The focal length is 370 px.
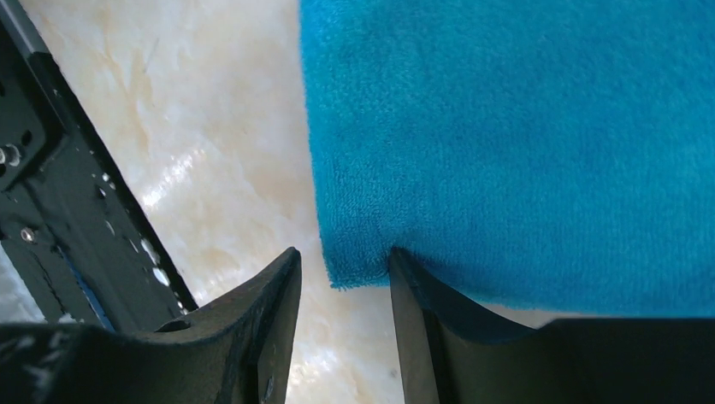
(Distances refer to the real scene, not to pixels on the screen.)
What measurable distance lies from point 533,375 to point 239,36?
0.167 metres

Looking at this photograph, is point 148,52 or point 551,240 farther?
point 148,52

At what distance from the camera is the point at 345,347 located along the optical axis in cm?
17.3

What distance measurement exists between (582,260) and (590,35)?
0.232 feet

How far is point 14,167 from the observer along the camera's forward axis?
0.217 meters

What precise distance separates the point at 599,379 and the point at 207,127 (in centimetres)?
17.9

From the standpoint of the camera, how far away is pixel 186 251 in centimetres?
19.7

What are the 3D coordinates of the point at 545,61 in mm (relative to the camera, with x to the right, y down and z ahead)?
(59, -45, 117)

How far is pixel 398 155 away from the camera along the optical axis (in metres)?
0.138

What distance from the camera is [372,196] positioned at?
143 millimetres

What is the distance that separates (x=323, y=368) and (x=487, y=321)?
126 millimetres

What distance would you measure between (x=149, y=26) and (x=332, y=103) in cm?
10.8

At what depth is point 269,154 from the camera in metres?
0.167

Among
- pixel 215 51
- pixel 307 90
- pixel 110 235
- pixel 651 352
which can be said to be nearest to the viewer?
pixel 651 352

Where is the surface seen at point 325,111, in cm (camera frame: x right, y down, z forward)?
(-1.3, -3.5, 14.5)

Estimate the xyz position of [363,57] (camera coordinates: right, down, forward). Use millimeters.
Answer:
(2, -53, 136)

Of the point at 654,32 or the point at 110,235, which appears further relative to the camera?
the point at 110,235

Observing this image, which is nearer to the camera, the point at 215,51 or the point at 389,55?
the point at 389,55

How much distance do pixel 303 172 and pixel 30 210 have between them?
0.629 feet

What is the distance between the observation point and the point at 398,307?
0.406 ft

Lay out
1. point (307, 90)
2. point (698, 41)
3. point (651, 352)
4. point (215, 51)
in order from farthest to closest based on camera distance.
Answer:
point (215, 51) > point (307, 90) > point (698, 41) > point (651, 352)

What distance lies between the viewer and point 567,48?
0.114 m

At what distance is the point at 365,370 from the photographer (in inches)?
6.74
